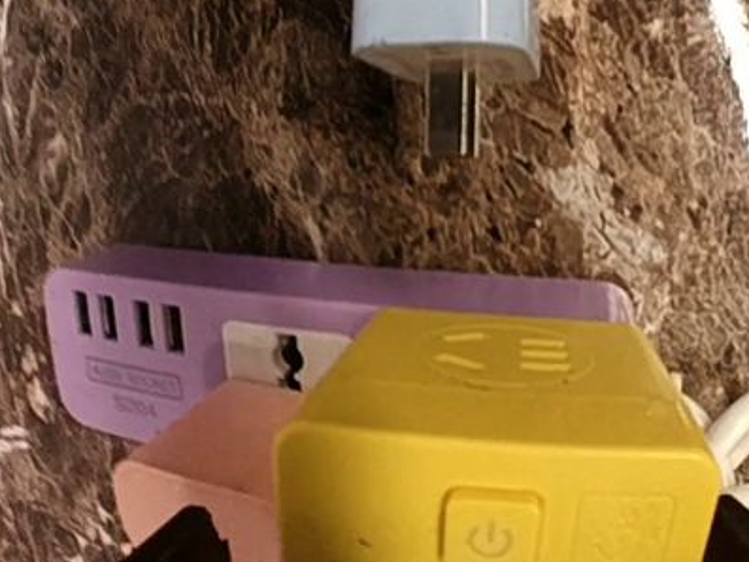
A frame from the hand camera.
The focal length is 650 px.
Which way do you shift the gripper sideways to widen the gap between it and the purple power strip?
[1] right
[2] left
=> [1] right
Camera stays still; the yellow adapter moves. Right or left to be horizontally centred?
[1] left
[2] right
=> [1] left
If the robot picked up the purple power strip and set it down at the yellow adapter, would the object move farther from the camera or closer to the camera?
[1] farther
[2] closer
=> [2] closer
